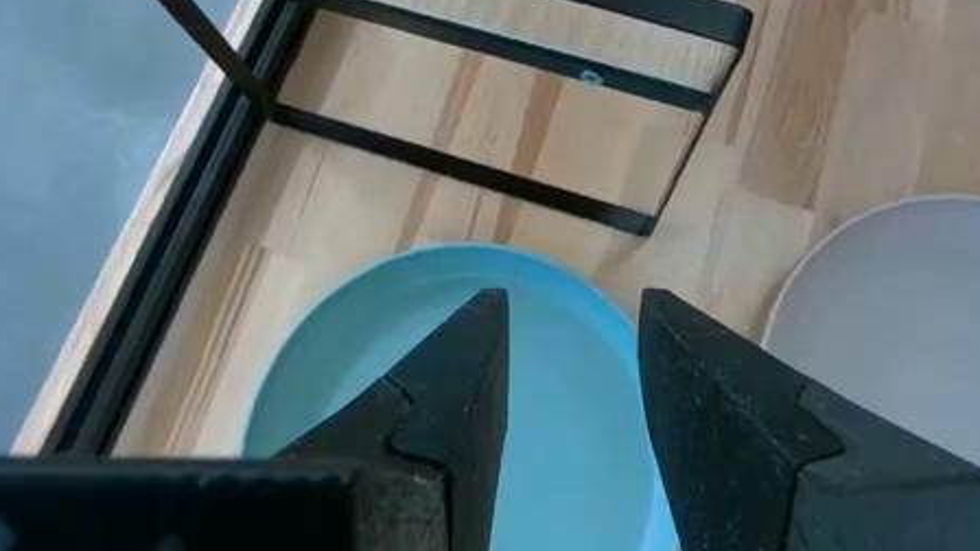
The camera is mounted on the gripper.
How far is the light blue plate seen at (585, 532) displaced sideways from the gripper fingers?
1.7 centimetres to the right
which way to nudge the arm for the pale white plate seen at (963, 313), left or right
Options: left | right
right
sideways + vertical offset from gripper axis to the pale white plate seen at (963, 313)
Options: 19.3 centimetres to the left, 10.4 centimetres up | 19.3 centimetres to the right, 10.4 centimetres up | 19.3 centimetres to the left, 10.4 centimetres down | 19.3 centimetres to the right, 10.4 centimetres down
19.3 centimetres to the right, 10.4 centimetres down
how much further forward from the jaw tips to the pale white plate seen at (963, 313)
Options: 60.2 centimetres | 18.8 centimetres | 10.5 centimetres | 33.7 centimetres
18.8 centimetres
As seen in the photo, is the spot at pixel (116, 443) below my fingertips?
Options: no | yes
yes
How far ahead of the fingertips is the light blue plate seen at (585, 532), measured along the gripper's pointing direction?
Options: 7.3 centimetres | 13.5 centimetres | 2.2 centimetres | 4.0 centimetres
13.5 centimetres
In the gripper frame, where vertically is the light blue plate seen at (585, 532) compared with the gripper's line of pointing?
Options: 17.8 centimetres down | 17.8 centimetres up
17.8 centimetres down
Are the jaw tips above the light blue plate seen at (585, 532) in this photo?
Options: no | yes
yes
